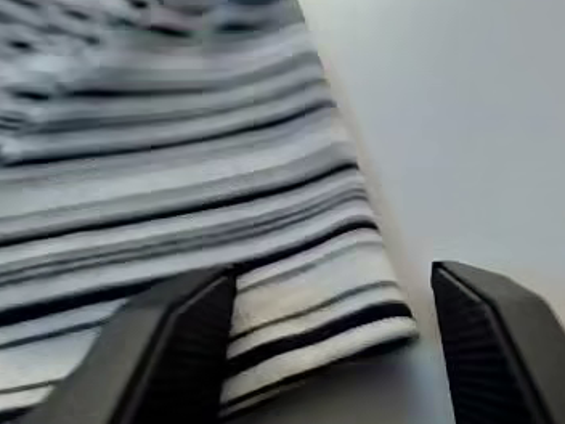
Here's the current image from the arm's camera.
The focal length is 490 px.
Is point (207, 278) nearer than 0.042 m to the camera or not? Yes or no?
No
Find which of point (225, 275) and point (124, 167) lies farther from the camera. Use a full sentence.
From the camera's viewpoint, the farther of point (225, 275) and point (124, 167) is point (124, 167).
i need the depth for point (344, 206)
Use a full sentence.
The range from the camera to point (344, 206) is 0.112 m.
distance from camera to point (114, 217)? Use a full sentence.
From where the picture was taken, point (114, 217) is about 0.121 m away.
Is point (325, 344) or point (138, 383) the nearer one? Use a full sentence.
In the comparison between point (325, 344) and point (138, 383), the closer to the camera is point (138, 383).
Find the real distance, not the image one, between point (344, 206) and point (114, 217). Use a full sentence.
The estimated distance from point (114, 217) to point (344, 206) is 0.054 m.
